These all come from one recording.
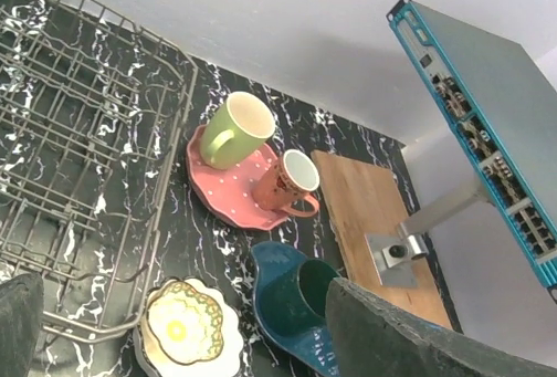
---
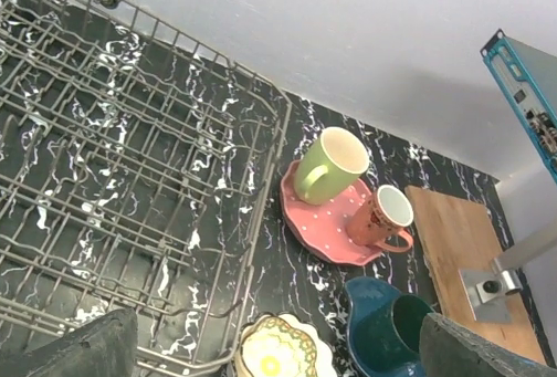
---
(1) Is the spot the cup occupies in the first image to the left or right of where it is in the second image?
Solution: left
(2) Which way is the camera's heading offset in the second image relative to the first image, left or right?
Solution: left
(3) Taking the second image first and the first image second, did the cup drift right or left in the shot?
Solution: left
